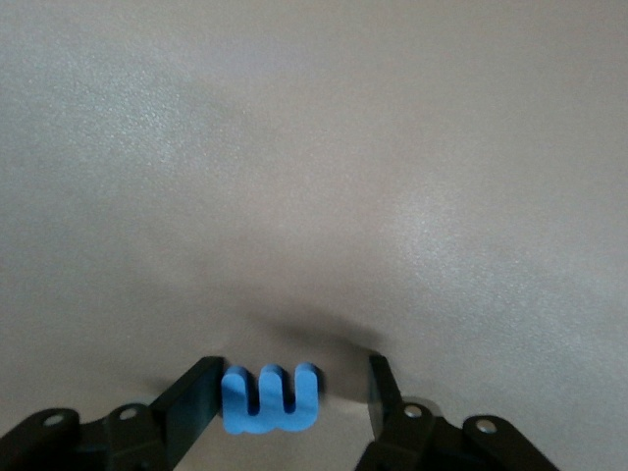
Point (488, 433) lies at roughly 10.1 centimetres from the camera.
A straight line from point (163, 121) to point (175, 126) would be 0.5 centimetres long.
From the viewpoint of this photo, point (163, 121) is 14.2 centimetres away.
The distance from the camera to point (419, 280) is 15.1 centimetres.
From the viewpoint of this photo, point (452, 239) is 15.0 centimetres away.
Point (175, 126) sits 14.2 centimetres from the camera.
